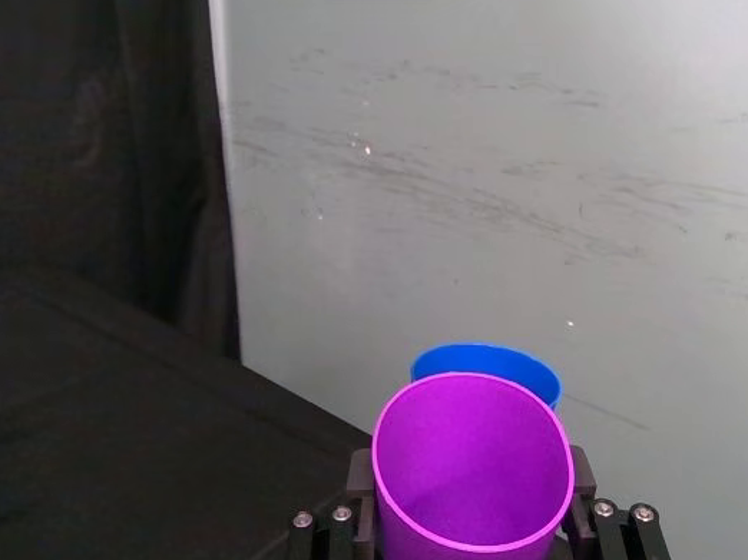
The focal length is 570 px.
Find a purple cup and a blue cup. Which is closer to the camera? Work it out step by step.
Purple cup: pixel (473, 466), depth ≈ 17.5 cm
Blue cup: pixel (479, 358), depth ≈ 26.8 cm
Comparison: 17.5 < 26.8
Closer to the camera: purple cup
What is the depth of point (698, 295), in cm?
55.0
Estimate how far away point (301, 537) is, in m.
0.134
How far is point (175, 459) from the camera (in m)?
0.426
